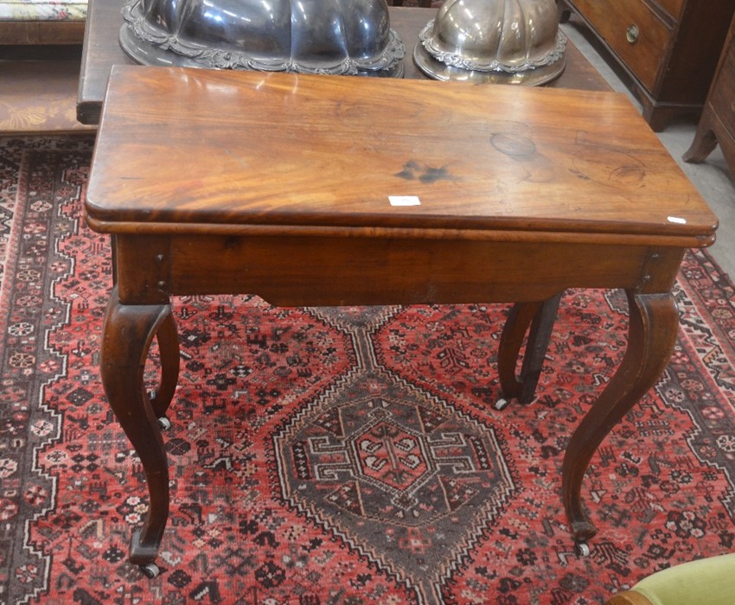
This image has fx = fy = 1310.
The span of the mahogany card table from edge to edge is 92cm.
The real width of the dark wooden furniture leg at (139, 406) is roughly 9cm.
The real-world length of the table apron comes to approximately 81cm.
